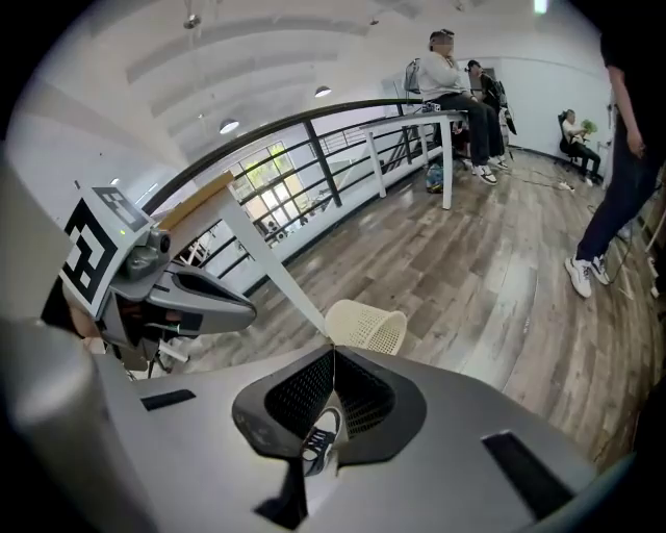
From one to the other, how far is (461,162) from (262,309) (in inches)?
119.03

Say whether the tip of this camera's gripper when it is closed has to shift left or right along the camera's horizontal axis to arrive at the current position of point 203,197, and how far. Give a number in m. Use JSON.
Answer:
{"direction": "left", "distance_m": 0.255}

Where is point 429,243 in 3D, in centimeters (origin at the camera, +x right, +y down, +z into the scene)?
(61.3, -16.7, 93.0)

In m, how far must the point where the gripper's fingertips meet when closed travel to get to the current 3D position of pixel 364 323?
0.41

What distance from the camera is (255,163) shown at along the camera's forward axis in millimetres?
978

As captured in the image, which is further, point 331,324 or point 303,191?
point 303,191

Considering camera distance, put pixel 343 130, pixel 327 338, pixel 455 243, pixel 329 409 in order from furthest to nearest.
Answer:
pixel 343 130
pixel 455 243
pixel 327 338
pixel 329 409

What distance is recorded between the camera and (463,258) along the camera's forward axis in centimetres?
75.6

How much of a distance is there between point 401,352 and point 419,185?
175.6 centimetres

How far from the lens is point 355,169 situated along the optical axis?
4.772 feet

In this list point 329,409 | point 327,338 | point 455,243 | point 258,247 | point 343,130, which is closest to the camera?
point 258,247

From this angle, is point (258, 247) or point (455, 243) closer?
point (258, 247)

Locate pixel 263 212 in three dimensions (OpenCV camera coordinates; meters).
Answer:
(-0.564, -0.438, 1.132)

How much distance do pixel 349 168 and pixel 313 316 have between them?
1.46 meters

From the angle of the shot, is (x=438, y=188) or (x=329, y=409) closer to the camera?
(x=329, y=409)

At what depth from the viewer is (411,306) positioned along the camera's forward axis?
2.304 ft

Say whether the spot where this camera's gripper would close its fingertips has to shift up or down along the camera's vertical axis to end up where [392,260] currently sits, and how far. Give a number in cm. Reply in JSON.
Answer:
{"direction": "up", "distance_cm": 10.1}

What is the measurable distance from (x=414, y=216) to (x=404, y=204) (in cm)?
24.5

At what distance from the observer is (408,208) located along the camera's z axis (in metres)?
1.28

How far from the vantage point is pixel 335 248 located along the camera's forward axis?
1230 mm

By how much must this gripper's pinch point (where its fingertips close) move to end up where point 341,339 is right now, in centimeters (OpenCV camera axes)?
(2.9, 19.0, 40.0)

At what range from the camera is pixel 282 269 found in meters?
0.45

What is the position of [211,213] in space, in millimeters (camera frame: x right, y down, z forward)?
(-266, -118, 276)

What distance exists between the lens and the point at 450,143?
74.8cm

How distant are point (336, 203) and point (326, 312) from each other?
1.09 meters

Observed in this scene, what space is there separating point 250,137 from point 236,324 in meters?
1.26

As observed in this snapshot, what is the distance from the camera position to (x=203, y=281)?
5.48 inches
